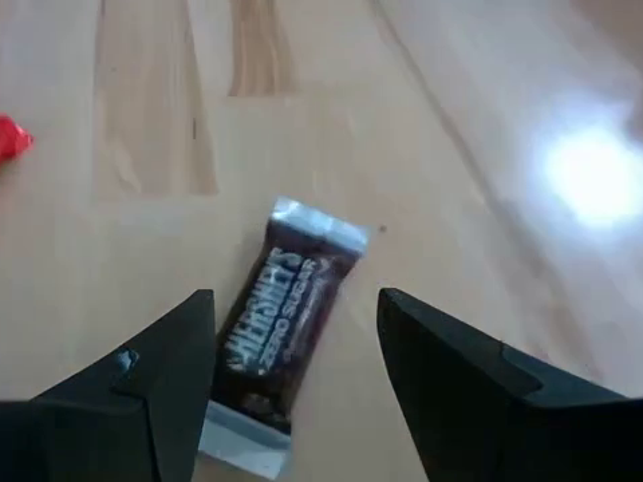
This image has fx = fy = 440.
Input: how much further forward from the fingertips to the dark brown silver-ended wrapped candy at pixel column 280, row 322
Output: 8 millimeters
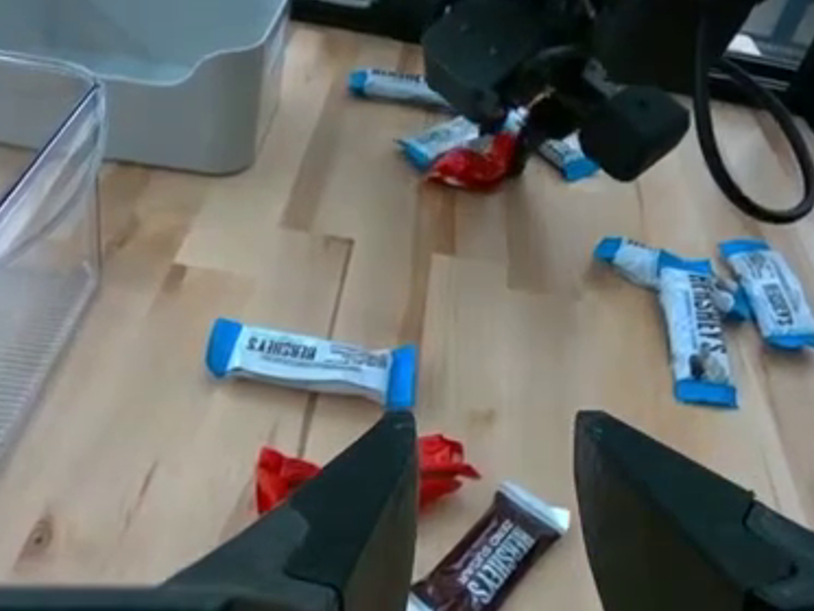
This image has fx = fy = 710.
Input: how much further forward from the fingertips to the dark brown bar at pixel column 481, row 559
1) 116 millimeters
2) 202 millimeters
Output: 1
